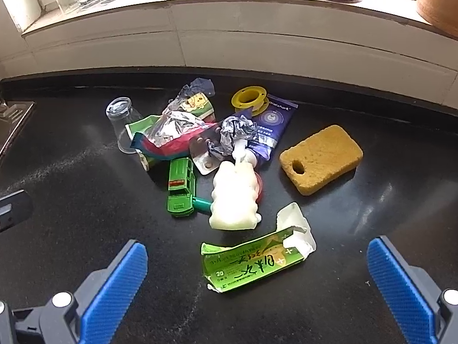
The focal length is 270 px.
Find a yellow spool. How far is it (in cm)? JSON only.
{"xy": [252, 97], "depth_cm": 42.8}
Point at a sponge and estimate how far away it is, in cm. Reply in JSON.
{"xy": [328, 155], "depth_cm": 33.9}
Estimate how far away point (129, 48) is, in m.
0.423
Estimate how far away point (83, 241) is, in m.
0.318
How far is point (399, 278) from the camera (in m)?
0.084
